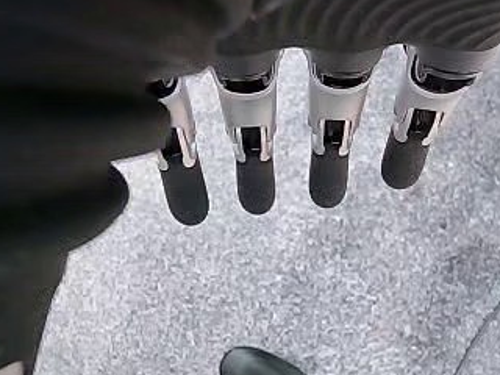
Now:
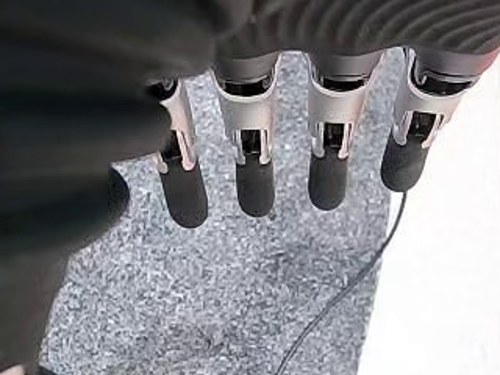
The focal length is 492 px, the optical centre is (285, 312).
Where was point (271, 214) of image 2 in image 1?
[439, 223]
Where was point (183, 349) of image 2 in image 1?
[381, 341]
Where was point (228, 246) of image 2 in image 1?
[408, 254]
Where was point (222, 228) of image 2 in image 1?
[401, 240]
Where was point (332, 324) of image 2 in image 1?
out of view
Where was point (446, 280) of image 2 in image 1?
out of view
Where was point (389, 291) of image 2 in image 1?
out of view
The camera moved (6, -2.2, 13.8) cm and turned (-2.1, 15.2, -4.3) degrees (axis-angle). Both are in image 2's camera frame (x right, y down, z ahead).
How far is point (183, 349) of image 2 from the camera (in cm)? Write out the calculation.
Match in image 1: (381, 341)
Lens distortion: small
Without the rotation = (381, 341) rotated by (2.1, -15.2, 4.3) degrees = (248, 325)
Disparity in x = 248 - 183 = 65 px
Pixels from centre = 248 - 285 = -37 px
Depth = (focal length × move right - pixels from centre × move ahead) / disparity = (492 × 6 - (-37) × 13.8) / 65 = (2952 - (-510.6)) / 65 = 3462.6 / 65 = 53.3 cm
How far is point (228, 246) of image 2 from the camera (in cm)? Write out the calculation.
Match in image 1: (408, 254)
Lens distortion: small
Without the rotation = (408, 254) rotated by (2.1, -15.2, 4.3) degrees = (280, 242)
Disparity in x = 280 - 228 = 52 px
Pixels from centre = 280 - 285 = -5 px
Depth = (focal length × move right - pixels from centre × move ahead) / disparity = (492 × 6 - (-5) × 13.8) / 52 = (2952 - (-69)) / 52 = 3021 / 52 = 58.1 cm
